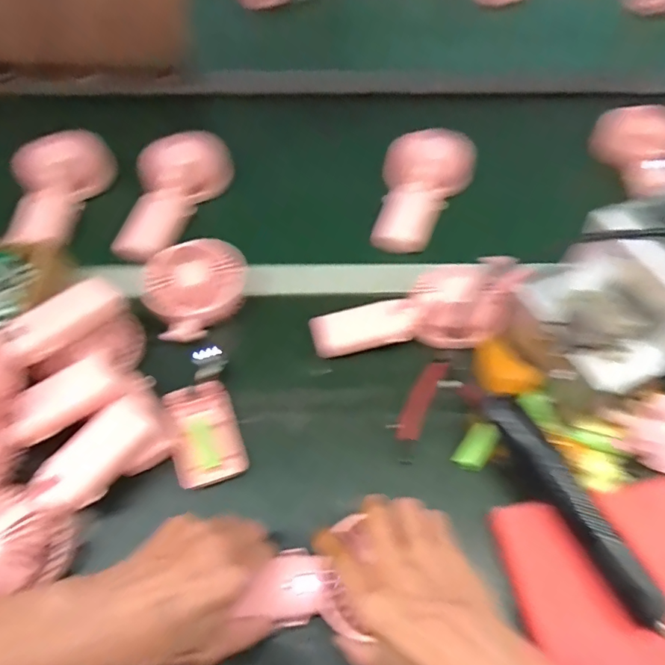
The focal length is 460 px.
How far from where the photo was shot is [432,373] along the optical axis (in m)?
0.456

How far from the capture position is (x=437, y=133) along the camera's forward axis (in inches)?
23.36

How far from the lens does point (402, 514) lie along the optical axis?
12.38 inches

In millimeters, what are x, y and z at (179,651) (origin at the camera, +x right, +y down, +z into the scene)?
(-93, 194, 266)

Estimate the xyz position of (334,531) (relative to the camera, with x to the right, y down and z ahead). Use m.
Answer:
(0.002, 0.155, 0.346)

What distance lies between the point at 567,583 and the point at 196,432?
337mm

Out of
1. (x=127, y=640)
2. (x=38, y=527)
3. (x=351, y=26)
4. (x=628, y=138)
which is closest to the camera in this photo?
(x=127, y=640)

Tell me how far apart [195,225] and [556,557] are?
1.641 ft

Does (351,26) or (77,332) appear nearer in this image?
(77,332)

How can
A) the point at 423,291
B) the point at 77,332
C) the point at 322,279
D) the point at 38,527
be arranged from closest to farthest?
the point at 38,527, the point at 77,332, the point at 423,291, the point at 322,279

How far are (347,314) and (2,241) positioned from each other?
35.8cm

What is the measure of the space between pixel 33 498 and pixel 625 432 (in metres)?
0.504

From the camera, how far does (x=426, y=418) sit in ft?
1.429

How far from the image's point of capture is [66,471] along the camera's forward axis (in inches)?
14.30

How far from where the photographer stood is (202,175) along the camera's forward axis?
593 mm

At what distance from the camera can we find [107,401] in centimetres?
39.2

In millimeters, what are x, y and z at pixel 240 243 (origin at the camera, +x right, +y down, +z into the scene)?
(-119, -112, 613)

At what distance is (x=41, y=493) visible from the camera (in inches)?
13.92

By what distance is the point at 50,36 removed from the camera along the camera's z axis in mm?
1093

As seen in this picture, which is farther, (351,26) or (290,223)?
(351,26)

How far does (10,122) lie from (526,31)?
3.276 feet

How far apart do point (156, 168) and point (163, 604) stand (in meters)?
0.482

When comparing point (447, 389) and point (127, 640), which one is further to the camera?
point (447, 389)
